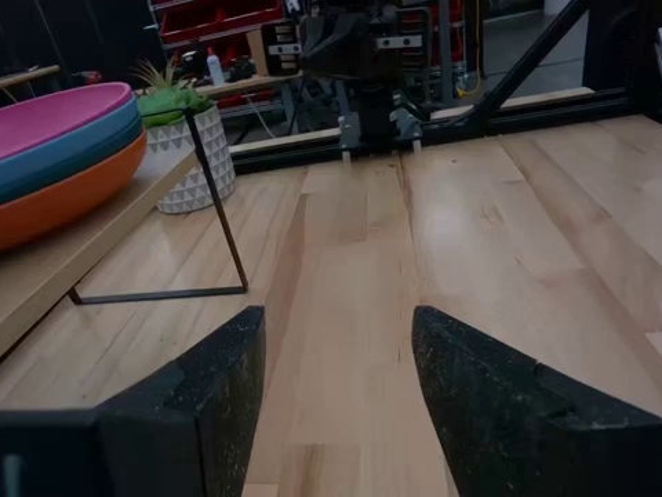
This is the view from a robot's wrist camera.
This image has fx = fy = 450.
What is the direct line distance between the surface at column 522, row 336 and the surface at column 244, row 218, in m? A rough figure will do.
approx 0.37 meters
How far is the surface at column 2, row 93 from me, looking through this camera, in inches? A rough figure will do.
121 inches from the camera.
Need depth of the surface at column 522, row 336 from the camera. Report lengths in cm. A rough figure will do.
The camera is 31 centimeters from the surface at column 522, row 336.
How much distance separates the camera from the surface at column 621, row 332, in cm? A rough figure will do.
30 centimeters.
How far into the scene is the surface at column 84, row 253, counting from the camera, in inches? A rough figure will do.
Depth: 9 inches.
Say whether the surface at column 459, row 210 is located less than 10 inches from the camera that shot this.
No
